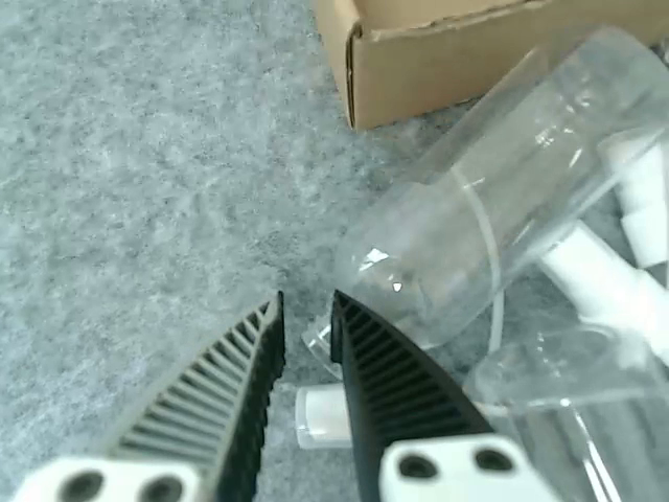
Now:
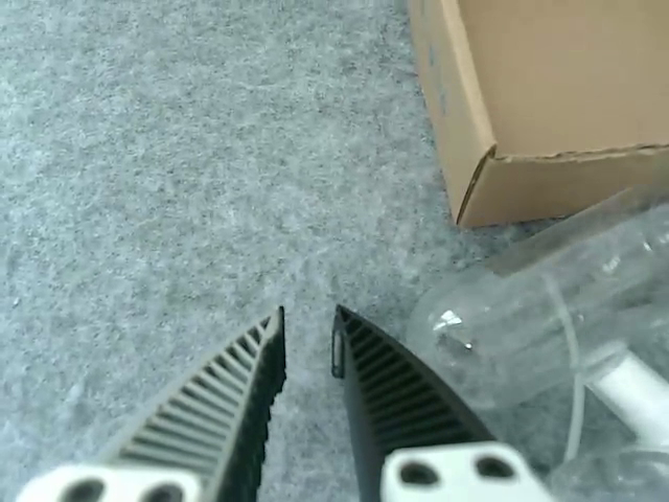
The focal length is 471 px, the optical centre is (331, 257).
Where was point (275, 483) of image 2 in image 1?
hidden
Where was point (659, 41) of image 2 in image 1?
out of view
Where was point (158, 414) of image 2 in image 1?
on the gripper
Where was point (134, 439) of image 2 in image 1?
on the gripper
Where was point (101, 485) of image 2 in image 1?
on the gripper
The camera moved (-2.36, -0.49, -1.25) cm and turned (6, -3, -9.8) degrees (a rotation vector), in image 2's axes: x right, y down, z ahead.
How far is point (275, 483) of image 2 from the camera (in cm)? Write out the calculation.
Match in image 1: hidden, so can't triangulate
Depth: about 16.8 cm
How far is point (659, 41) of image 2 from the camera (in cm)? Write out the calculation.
Match in image 1: out of view, so can't triangulate
Depth: about 20.9 cm
